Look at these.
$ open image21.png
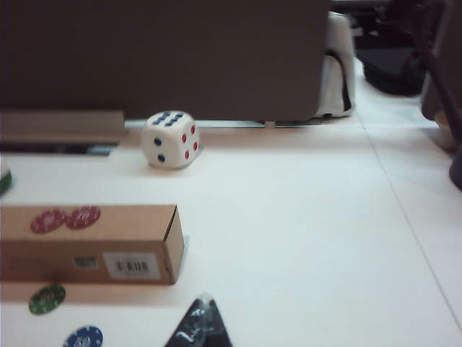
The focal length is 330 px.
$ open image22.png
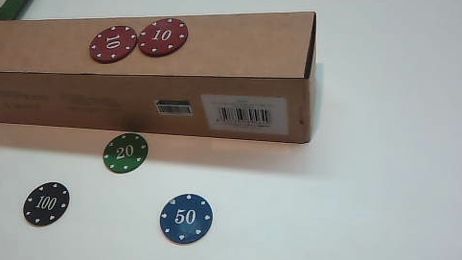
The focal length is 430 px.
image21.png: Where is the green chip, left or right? left
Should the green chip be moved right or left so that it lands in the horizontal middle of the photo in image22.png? right
